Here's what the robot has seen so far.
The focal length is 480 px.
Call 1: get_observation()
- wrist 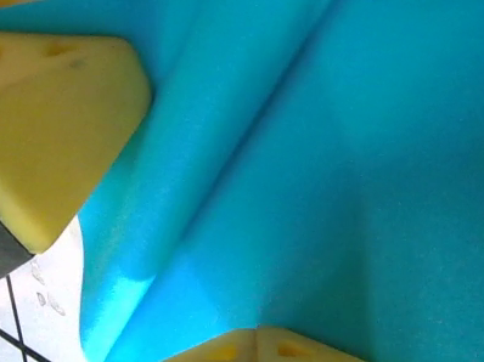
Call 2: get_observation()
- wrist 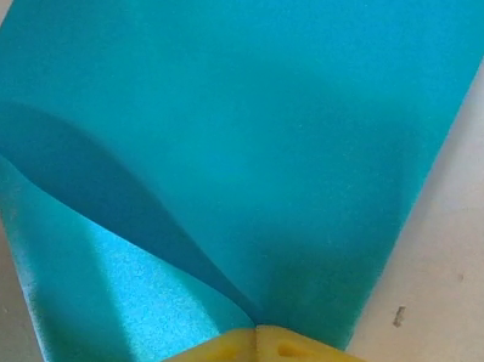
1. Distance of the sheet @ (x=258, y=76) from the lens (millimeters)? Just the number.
91
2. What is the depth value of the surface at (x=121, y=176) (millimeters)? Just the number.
103
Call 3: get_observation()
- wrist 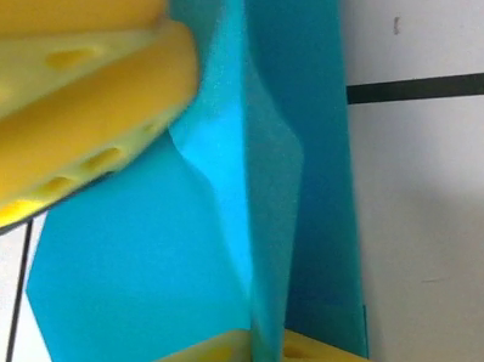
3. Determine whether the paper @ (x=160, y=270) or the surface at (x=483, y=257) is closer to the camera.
surface at (x=483, y=257)
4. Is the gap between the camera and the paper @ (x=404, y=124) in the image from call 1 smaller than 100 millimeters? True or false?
true
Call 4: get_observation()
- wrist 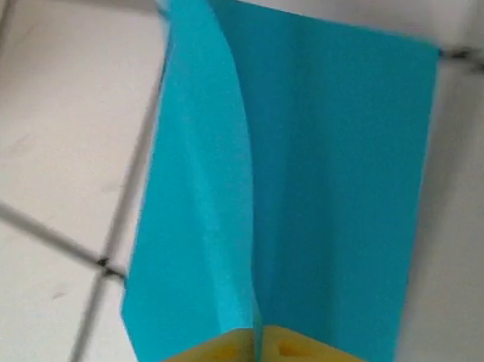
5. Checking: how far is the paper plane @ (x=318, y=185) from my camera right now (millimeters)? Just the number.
146
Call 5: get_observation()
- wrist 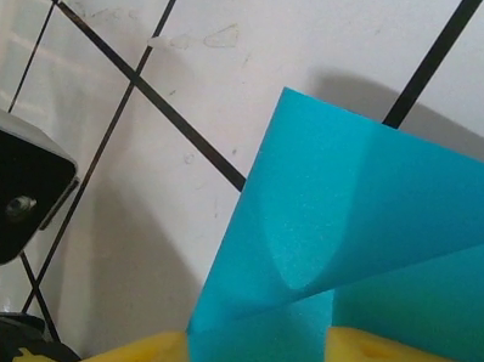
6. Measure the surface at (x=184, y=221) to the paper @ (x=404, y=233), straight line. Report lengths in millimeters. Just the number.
73
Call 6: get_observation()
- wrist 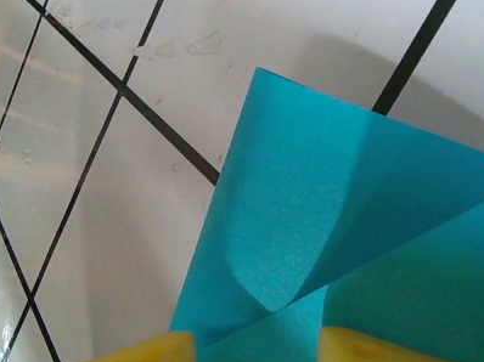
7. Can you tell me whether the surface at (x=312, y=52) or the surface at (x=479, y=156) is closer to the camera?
surface at (x=479, y=156)
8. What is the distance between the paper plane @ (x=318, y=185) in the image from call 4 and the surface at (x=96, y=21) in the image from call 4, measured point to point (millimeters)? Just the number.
117
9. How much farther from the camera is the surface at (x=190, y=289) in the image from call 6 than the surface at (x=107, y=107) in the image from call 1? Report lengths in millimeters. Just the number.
23
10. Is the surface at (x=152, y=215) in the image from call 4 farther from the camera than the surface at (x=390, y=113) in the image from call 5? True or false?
true
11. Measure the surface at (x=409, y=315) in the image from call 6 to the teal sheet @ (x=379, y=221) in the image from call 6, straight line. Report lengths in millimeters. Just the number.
17
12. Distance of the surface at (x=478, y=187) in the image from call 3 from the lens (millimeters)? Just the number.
81
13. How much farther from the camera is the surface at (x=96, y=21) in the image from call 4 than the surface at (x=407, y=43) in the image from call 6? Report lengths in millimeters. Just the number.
95
